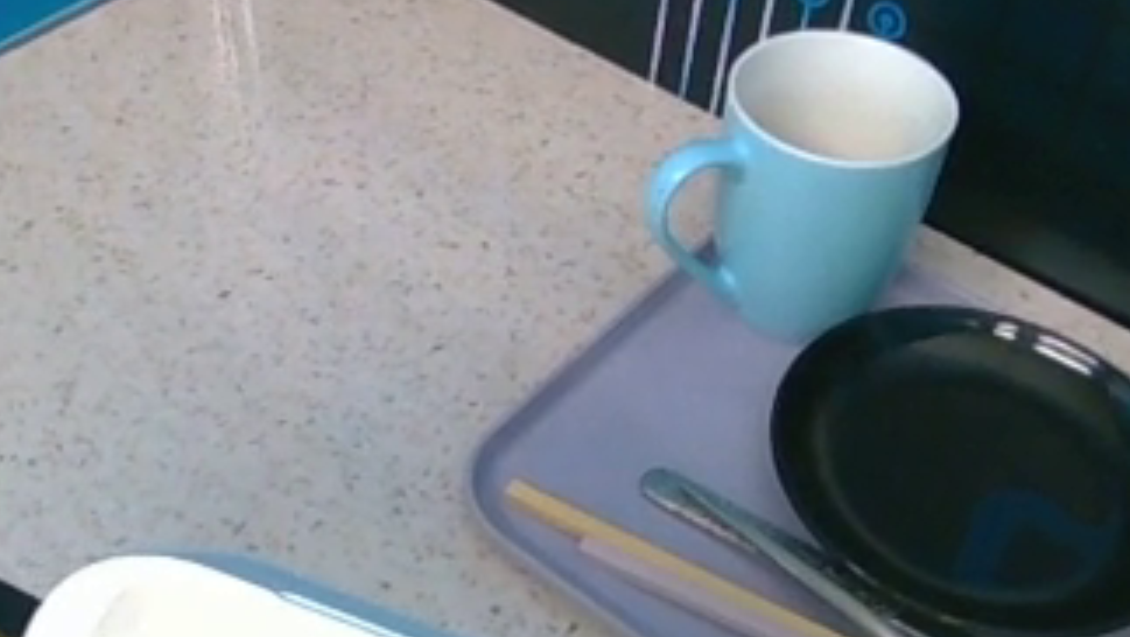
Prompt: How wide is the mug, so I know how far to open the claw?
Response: ~8.7 cm

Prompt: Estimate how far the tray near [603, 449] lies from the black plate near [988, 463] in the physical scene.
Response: ~13.9 cm

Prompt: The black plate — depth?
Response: ~49.5 cm

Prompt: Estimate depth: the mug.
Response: ~48.2 cm

